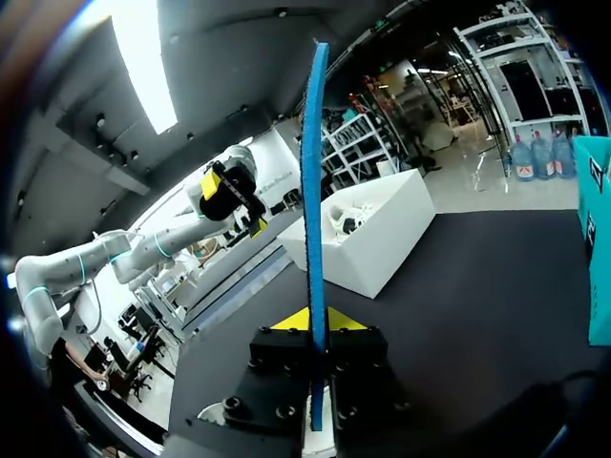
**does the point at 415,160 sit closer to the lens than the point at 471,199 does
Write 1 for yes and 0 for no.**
0

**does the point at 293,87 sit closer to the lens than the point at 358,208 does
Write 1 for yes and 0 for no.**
0

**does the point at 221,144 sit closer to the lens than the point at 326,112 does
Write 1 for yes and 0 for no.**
0

